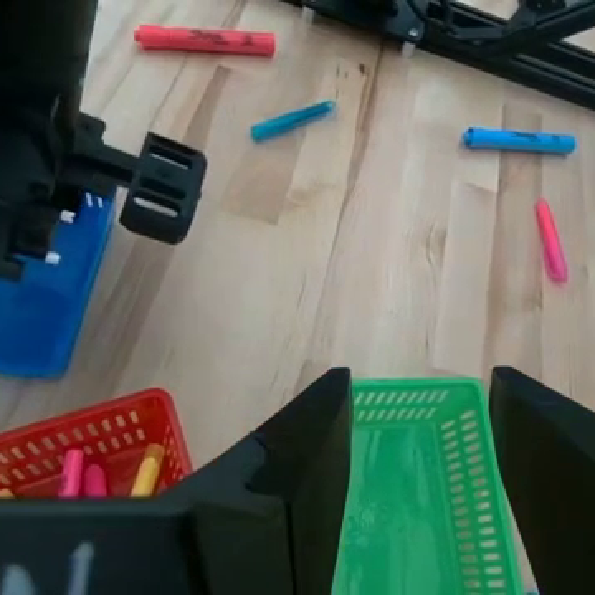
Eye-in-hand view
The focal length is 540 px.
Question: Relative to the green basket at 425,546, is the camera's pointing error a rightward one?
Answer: no

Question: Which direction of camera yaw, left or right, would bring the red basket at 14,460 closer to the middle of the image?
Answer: left

